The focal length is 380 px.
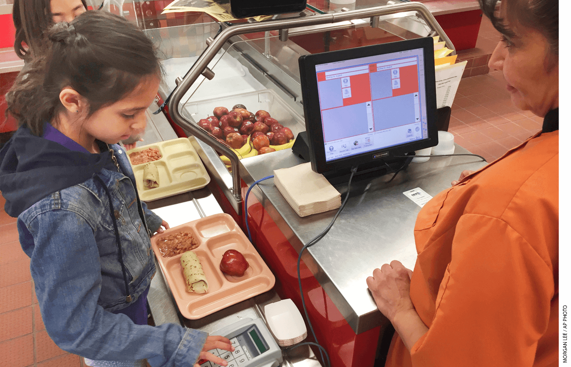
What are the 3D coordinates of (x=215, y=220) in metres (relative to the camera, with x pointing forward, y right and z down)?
(1.64, -0.30, 0.16)

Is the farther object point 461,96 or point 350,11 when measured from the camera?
point 461,96

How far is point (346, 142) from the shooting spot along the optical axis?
1223 millimetres

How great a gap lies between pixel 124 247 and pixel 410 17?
1708 mm

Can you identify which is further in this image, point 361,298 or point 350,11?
point 350,11

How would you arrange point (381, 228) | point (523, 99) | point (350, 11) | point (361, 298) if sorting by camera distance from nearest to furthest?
point (523, 99) → point (361, 298) → point (381, 228) → point (350, 11)

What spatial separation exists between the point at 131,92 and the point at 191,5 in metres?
0.71

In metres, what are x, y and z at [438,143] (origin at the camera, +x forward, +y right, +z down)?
(1.43, 0.58, -0.15)

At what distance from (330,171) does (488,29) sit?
20.6 ft

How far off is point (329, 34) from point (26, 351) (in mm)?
2348

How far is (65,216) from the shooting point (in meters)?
0.84

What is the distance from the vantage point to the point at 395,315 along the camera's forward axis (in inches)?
35.2

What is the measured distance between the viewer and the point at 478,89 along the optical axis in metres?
5.00

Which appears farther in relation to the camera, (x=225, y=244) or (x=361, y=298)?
(x=225, y=244)

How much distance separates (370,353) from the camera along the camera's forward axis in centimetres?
109

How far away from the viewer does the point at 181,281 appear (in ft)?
4.45

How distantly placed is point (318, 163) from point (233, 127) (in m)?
0.94

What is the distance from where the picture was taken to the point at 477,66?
5.31 meters

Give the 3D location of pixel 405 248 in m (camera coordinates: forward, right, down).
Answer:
(1.11, 0.35, 0.19)

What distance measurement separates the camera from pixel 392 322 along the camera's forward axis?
0.90m

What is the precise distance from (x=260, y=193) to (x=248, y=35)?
3.40 ft

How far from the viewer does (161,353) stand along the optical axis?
1004 millimetres

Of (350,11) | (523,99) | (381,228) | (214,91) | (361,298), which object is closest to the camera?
(523,99)
